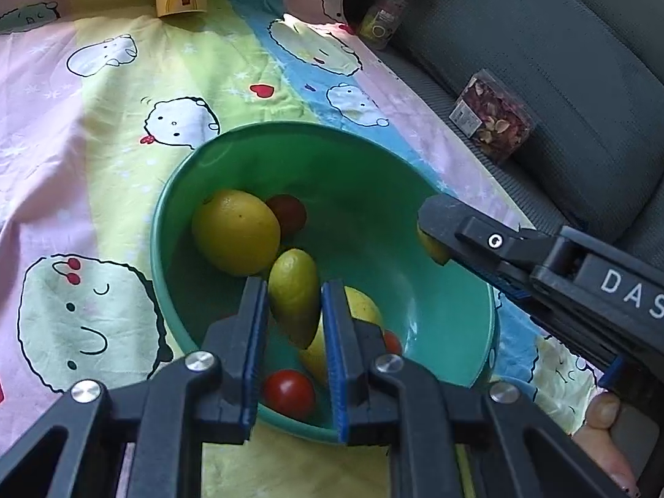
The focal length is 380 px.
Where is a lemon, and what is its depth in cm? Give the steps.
Position in the image: (235, 230)
Edge pixels: (208, 261), (265, 204)
Size in the image = √((265 - 208)² + (261 - 204)²) = 81 px
True size ≈ 4.9 cm
Distance = focal length × true size / size in the image = 380 × 4.9 / 81 = 23.0 cm
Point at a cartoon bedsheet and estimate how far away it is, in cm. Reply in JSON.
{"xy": [3, 100], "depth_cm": 24.9}
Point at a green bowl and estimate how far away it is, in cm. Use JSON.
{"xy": [360, 195], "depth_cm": 28.6}
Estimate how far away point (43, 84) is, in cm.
28.1
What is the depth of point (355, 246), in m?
0.29
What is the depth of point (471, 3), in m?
0.56
